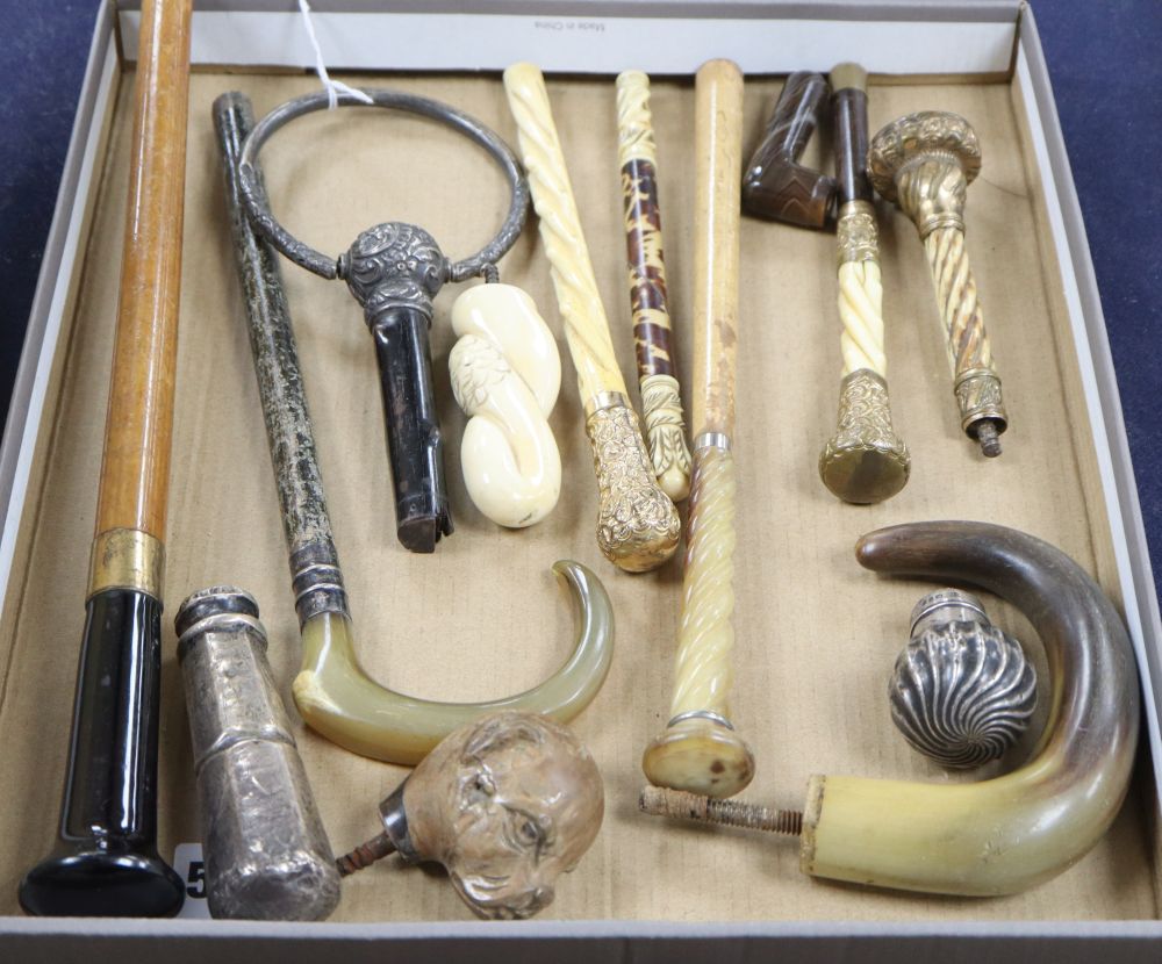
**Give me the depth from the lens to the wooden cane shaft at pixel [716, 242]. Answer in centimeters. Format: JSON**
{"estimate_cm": 93.9}

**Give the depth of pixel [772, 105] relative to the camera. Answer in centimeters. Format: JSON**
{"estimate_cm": 102.4}

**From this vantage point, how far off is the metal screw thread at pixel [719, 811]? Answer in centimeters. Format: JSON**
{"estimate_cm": 79.2}

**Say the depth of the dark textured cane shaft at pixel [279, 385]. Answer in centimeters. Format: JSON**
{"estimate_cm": 89.4}

